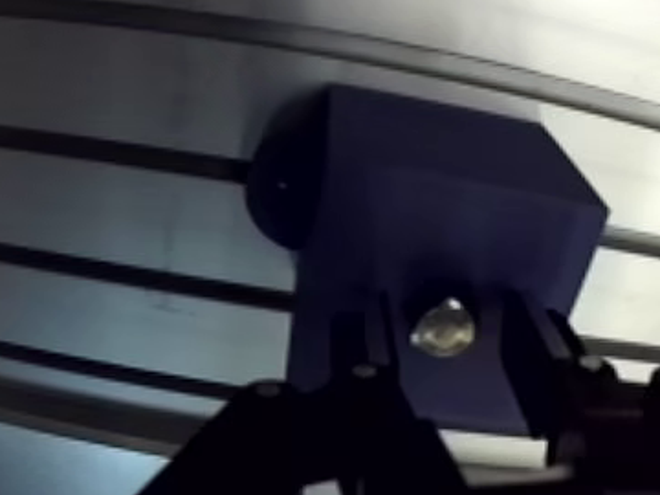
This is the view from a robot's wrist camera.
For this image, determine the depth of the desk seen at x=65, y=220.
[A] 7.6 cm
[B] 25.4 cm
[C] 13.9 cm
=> B
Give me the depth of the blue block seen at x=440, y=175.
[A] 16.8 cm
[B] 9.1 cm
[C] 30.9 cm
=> A
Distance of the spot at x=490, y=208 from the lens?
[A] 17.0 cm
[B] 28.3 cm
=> A
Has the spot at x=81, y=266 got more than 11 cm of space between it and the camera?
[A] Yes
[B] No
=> A
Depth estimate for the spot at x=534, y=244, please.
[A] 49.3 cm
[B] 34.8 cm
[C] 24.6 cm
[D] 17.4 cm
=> D
